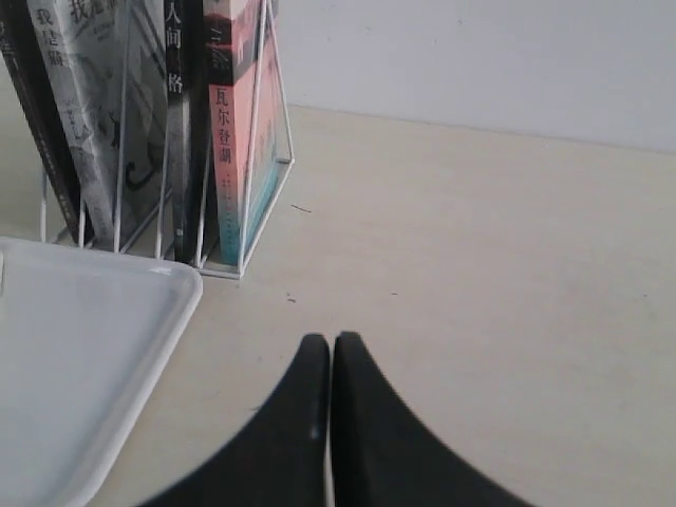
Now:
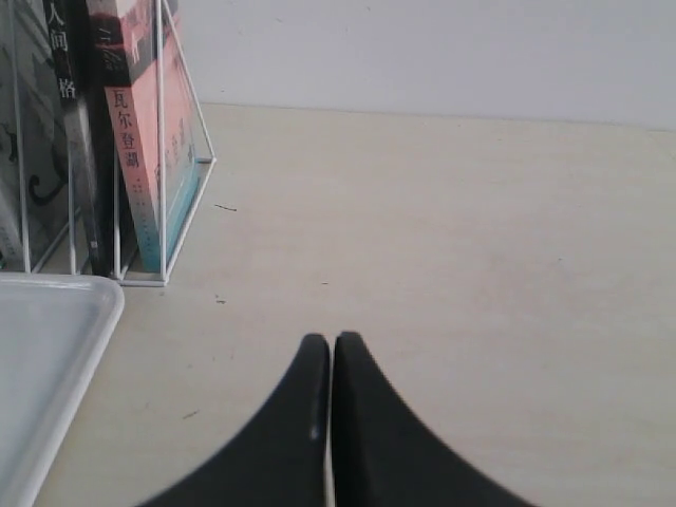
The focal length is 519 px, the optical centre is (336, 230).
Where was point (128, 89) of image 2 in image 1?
[230, 88]
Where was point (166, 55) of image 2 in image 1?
[264, 57]
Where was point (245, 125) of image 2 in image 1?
[324, 129]
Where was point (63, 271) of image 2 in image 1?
[148, 255]
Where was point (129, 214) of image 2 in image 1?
[214, 207]
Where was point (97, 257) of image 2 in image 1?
[181, 244]
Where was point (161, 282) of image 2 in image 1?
[237, 275]
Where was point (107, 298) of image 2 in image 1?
[187, 285]
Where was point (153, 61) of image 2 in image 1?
[253, 63]
